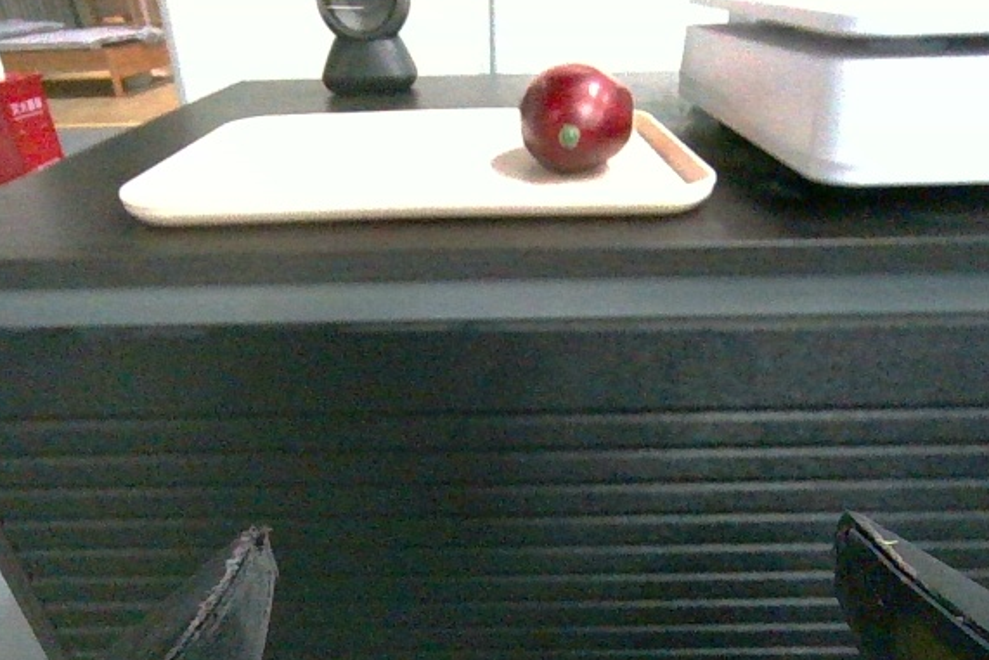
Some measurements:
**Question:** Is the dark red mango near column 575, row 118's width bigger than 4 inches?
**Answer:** no

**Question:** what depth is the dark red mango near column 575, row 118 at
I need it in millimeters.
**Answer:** Its depth is about 366 millimeters.

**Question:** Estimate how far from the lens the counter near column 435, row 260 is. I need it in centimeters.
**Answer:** The counter near column 435, row 260 sits about 31.5 centimeters away.

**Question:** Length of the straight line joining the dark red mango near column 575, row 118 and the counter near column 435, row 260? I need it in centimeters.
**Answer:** About 12.0 centimeters apart.

